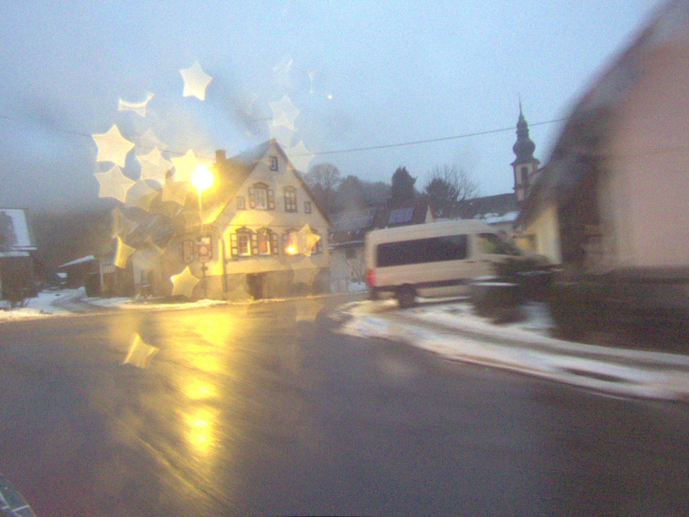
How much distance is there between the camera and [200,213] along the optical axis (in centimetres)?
2230

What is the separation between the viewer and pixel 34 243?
52.5 metres

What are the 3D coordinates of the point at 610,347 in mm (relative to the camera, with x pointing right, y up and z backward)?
(4213, -1361, -7004)

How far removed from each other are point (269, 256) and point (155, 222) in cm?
1179

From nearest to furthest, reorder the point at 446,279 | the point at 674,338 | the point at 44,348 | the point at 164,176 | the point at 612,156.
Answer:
the point at 674,338 → the point at 612,156 → the point at 44,348 → the point at 446,279 → the point at 164,176

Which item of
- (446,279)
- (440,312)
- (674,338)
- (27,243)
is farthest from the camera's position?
(27,243)

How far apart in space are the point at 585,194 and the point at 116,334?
1150 cm

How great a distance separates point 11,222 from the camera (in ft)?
176

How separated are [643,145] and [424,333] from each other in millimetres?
5070

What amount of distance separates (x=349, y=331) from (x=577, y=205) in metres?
6.32

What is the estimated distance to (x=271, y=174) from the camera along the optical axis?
26.9 meters

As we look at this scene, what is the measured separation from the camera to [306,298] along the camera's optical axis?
2794 cm

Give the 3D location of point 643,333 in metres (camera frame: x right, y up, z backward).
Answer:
(4.58, -1.12, -6.80)

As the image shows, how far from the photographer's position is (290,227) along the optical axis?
27.7 m

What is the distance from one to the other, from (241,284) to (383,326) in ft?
50.6

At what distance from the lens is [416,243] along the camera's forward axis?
45.3 feet

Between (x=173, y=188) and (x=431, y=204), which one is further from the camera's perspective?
(x=431, y=204)

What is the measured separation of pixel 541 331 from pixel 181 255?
76.5ft

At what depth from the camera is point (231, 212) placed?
24.5 meters

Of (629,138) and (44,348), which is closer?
(629,138)

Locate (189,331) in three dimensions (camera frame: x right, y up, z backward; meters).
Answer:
(-4.10, -1.86, -11.15)

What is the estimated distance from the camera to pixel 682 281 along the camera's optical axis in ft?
21.2
